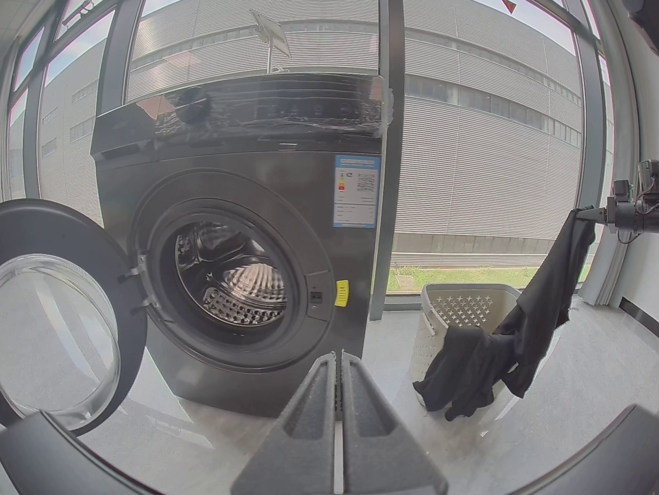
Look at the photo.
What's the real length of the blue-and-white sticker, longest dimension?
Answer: roughly 4.3 inches
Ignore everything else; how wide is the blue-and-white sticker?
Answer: roughly 2.6 inches
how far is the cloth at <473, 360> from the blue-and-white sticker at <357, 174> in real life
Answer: roughly 19.1 inches
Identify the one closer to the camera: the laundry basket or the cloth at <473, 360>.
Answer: the cloth
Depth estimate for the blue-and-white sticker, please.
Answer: roughly 12.1 inches
